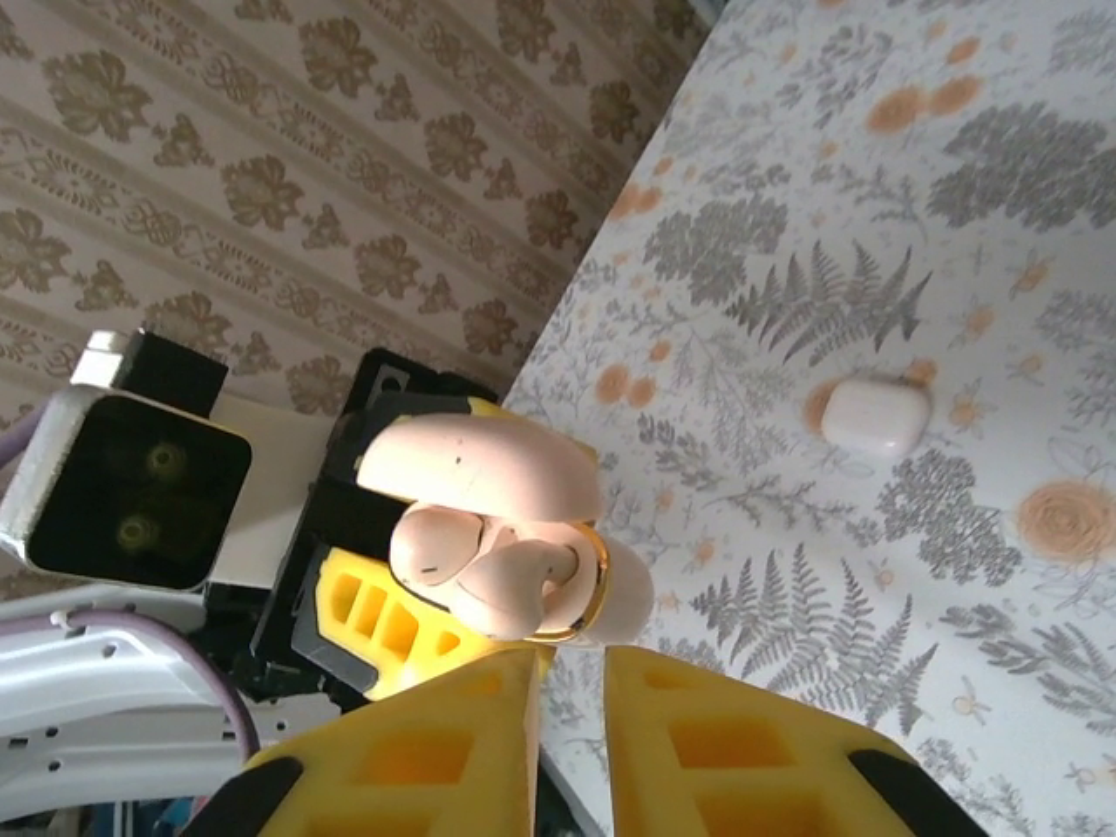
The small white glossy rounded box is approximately 56mm in width.
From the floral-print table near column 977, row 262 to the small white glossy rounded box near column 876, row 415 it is 117mm.
